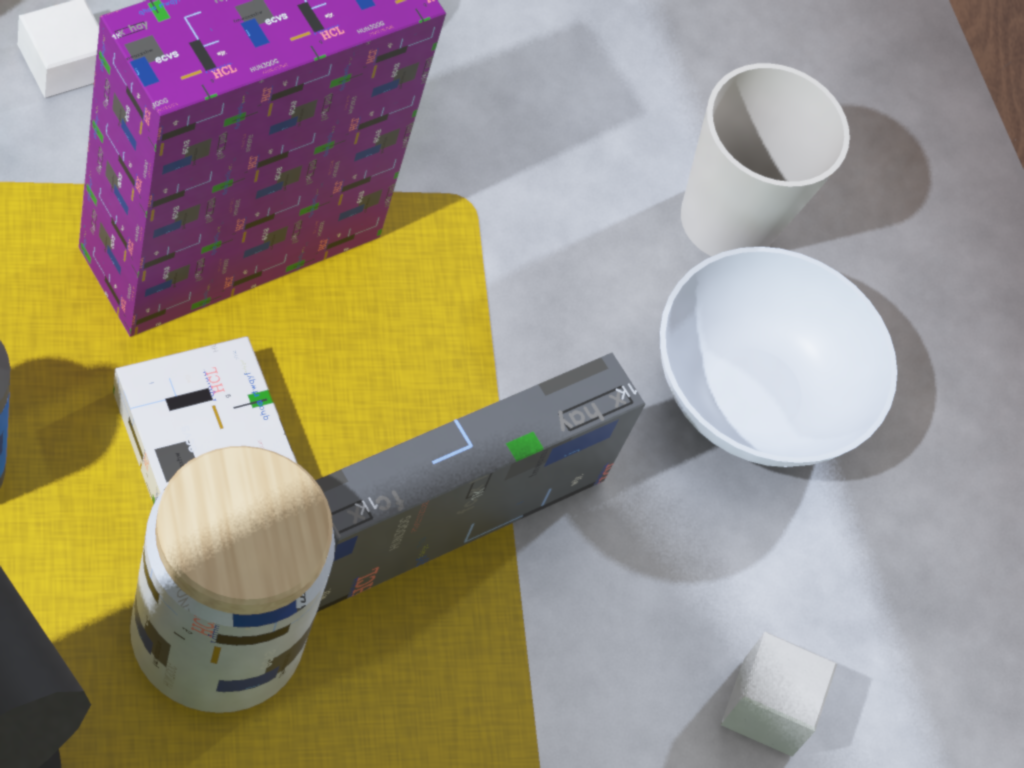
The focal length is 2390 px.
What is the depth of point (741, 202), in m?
1.331
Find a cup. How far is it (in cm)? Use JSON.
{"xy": [770, 143], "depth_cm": 138.9}
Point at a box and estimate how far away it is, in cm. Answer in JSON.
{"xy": [196, 408], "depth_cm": 124.8}
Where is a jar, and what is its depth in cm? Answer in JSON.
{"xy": [231, 578], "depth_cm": 108.8}
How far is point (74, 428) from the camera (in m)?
1.258
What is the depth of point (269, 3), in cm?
115.3
